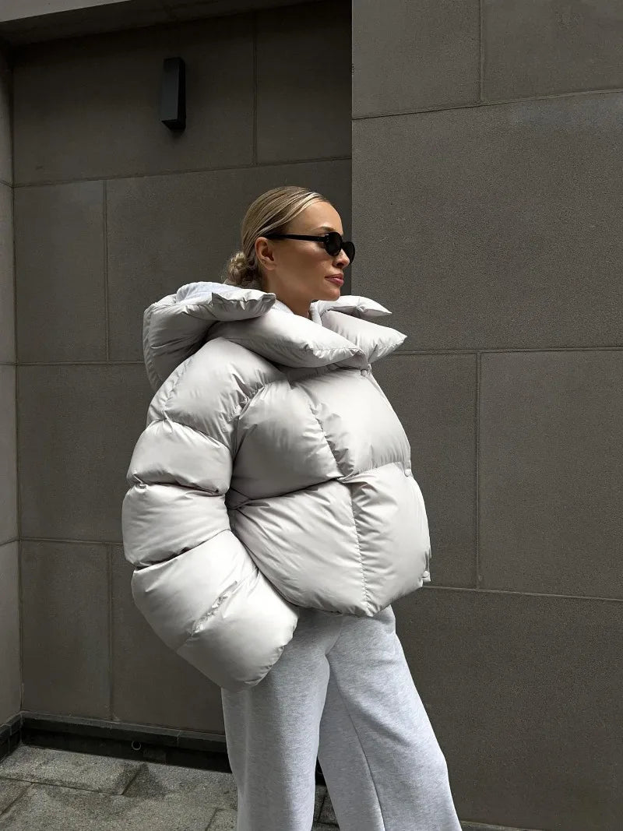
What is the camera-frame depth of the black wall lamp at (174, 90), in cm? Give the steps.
Opposite edges: (173, 57), (173, 132)
Physical size across the line of sight ~ 31.1 cm
Size in pixels = 132 - 57 = 75 px
Focal length ~ 660 px
Distance from the camera = focal length * physical size / size in pixels = 660 * 31.1 / 75 = 273.7 cm
